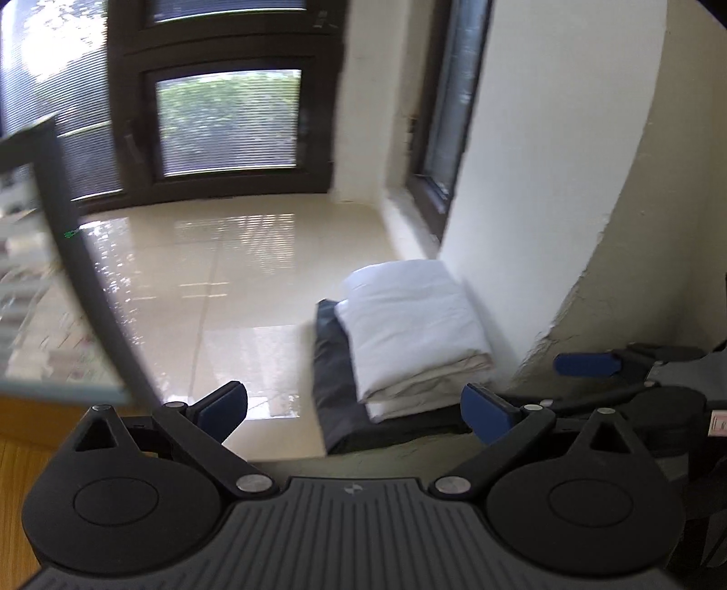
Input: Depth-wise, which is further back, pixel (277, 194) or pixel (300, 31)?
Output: Pixel (277, 194)
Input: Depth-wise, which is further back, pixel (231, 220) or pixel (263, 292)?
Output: Pixel (231, 220)
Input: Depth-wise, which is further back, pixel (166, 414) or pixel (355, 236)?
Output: Pixel (355, 236)
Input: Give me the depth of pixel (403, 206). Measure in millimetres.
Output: 962 mm
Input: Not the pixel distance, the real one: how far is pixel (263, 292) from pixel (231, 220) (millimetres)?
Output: 400 mm
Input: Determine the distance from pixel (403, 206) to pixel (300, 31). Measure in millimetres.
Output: 652 mm
